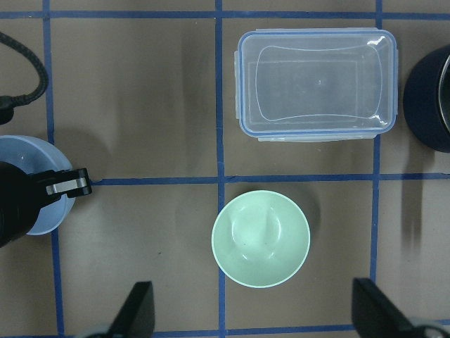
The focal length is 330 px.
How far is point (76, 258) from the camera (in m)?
0.484
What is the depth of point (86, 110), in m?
0.468
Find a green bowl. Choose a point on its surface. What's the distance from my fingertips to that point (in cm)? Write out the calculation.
Where the fingertips would meet: at (250, 286), depth ≈ 16.0 cm
Green bowl: at (260, 239), depth ≈ 48.8 cm
Forward = object depth − fingertip depth = 48.8 − 16.0 = 32.8 cm
Right of the fingertips ≈ 3.9 cm
Down from the fingertips ≈ 4.7 cm
Total distance = √(forward² + right² + down²) = √(32.8² + 3.9² + 4.7²) = 33.4 cm
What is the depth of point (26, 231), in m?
0.308
